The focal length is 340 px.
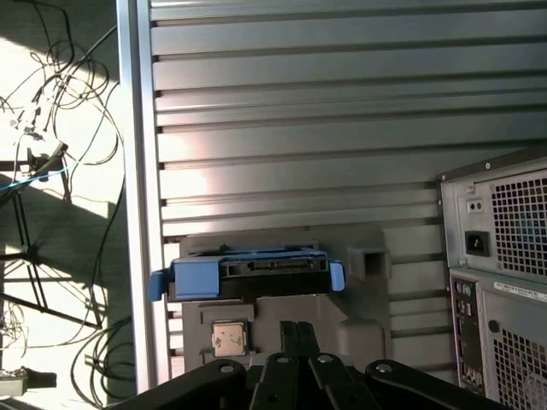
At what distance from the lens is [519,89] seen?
381 mm

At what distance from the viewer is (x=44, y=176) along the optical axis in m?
1.153

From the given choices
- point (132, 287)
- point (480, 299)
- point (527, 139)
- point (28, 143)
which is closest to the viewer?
point (480, 299)

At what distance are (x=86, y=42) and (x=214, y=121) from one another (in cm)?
114.2

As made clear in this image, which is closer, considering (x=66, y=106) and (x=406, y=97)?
(x=406, y=97)

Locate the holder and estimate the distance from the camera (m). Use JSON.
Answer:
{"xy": [367, 266], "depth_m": 0.345}

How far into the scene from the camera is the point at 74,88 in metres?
1.187

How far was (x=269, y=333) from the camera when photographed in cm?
35.0

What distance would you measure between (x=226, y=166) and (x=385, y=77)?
20.4 centimetres

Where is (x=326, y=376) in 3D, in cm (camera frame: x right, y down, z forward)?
(1.6, 5.1, 10.3)

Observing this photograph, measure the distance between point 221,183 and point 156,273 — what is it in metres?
0.182

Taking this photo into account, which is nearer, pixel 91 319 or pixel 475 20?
pixel 475 20

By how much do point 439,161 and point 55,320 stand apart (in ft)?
4.252

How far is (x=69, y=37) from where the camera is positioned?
1.193 meters

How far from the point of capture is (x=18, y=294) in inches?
45.28

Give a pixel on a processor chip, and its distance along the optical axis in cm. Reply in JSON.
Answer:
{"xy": [229, 337], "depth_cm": 33.8}

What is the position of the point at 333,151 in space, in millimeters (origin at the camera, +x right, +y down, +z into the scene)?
(66, -64, 372)

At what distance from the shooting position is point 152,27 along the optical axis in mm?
369

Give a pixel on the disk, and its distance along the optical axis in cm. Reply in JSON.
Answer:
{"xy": [249, 269], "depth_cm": 20.8}

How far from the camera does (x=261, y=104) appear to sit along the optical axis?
14.60 inches
